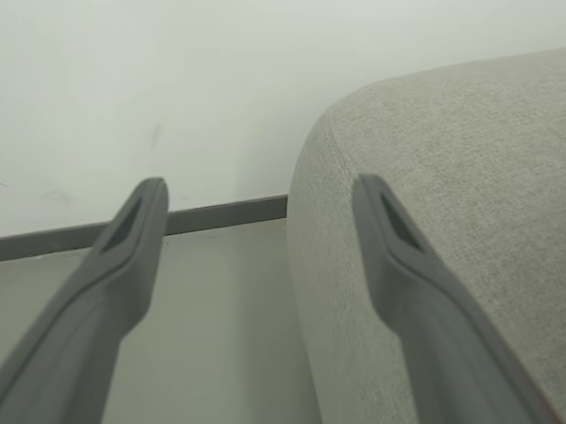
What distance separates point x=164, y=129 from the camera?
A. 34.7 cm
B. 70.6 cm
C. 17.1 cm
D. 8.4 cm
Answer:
B.
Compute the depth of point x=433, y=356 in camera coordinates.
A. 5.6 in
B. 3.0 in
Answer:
B.
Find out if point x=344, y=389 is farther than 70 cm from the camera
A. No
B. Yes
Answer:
A.
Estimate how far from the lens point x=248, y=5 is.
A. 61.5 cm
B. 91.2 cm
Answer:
A.
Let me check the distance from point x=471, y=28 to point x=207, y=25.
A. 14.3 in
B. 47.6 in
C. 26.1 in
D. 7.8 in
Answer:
A.
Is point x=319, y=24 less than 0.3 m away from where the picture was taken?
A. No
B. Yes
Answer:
A.
